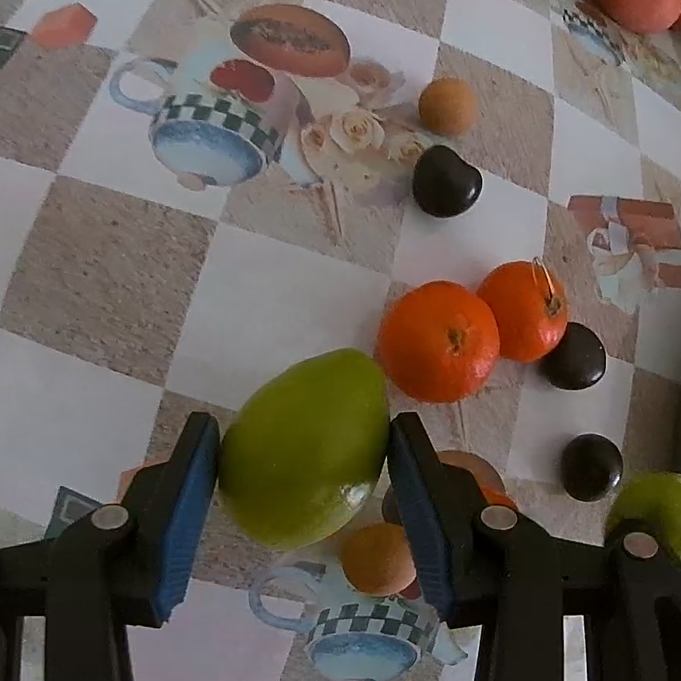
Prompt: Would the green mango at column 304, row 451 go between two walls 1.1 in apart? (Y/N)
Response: N.

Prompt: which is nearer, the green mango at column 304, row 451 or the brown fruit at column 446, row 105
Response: green mango

